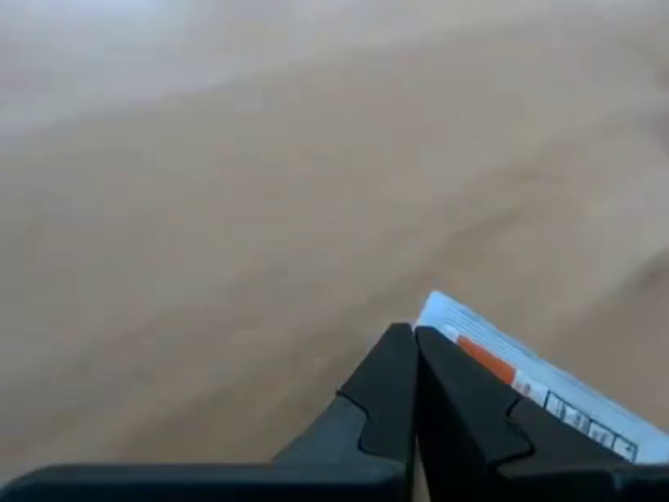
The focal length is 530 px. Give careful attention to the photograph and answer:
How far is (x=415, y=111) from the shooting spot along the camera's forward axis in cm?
14.1

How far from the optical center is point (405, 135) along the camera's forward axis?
136 millimetres

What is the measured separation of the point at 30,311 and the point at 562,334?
11.1cm

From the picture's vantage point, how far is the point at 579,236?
138 millimetres

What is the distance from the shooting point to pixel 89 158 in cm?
11.1

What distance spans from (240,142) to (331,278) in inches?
1.50

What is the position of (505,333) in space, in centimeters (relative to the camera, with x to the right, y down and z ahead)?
(3.9, 1.9, 11.8)

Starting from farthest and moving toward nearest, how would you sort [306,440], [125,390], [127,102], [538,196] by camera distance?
[538,196] > [127,102] > [125,390] > [306,440]

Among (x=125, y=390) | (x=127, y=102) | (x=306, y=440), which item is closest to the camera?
(x=306, y=440)

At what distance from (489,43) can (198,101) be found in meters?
0.092

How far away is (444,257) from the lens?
0.123m

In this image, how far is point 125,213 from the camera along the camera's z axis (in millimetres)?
108

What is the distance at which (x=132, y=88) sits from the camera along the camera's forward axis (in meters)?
0.122

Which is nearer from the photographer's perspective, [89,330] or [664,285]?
[89,330]

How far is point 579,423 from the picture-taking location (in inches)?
4.37

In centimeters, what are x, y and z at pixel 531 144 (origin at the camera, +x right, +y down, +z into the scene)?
(5.6, -3.0, 14.8)

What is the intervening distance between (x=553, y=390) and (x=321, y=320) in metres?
0.054

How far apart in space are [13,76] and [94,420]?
0.074 m

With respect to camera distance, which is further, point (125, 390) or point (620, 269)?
point (620, 269)

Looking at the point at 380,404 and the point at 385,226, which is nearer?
the point at 380,404

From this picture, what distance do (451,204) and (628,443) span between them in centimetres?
6.8

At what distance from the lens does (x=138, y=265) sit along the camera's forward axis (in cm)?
10.5

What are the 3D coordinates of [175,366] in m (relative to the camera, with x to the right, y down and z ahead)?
(-0.029, 0.021, 0.099)
